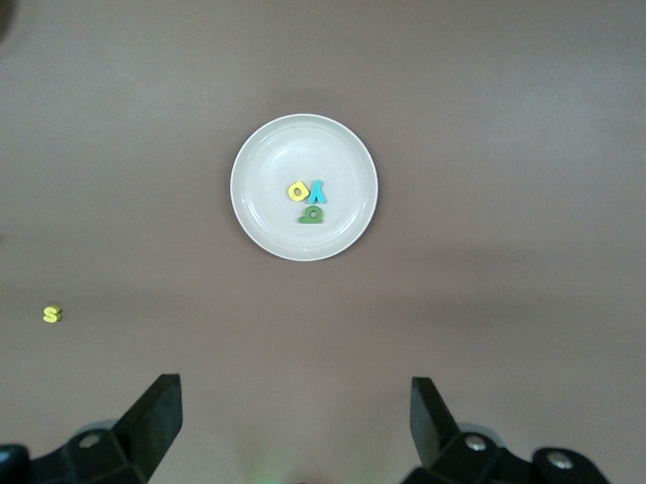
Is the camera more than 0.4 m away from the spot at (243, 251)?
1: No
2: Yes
2: Yes
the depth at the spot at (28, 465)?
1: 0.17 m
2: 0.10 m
2: 0.10 m
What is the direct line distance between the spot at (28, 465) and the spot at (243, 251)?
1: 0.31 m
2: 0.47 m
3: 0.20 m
2: 0.47 m
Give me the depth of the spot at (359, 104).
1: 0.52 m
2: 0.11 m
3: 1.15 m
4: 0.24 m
1: 0.52 m
